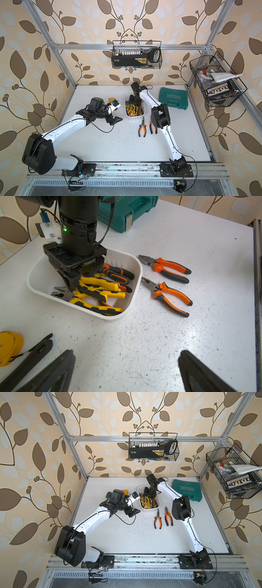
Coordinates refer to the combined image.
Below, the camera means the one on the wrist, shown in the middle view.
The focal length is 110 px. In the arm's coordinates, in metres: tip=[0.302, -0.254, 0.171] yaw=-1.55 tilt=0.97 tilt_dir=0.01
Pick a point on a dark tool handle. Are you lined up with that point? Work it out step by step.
Dark tool handle: pixel (26, 364)
Where the gripper would land if it went straight down: (127, 356)
Gap right in the picture ≈ -0.197 m
Gap up in the picture ≈ -0.011 m
Picture right, in the arm's axes = (cos(yaw), sin(yaw)) = (cos(-1.55), sin(-1.55)) = (0.021, -1.000)
Picture up, in the arm's axes = (-sin(yaw), cos(yaw)) = (1.000, 0.021)
Move = gap right × picture right + gap up × picture up = -0.197 × (0.021, -1.000) + (-0.011) × (1.000, 0.021) = (-0.015, 0.197) m
Target = tip + move = (0.302, -0.254) + (-0.015, 0.197) = (0.287, -0.057) m
Length of the move = √((-0.015)² + 0.197²) = 0.198 m
Lined up (within 0.02 m)? 0.198 ≥ 0.02, so no
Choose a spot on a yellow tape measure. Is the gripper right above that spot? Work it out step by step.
Yellow tape measure: pixel (1, 348)
Where the gripper would land if it went straight down: (127, 356)
Gap right in the picture ≈ -0.251 m
Gap up in the picture ≈ 0.014 m
Picture right, in the arm's axes = (cos(yaw), sin(yaw)) = (cos(-1.55), sin(-1.55)) = (0.021, -1.000)
Picture up, in the arm's axes = (-sin(yaw), cos(yaw)) = (1.000, 0.021)
Move = gap right × picture right + gap up × picture up = -0.251 × (0.021, -1.000) + 0.014 × (1.000, 0.021) = (0.009, 0.251) m
Target = tip + move = (0.302, -0.254) + (0.009, 0.251) = (0.311, -0.003) m
Length of the move = √(0.009² + 0.251²) = 0.251 m
Lined up (within 0.02 m)? 0.251 ≥ 0.02, so no
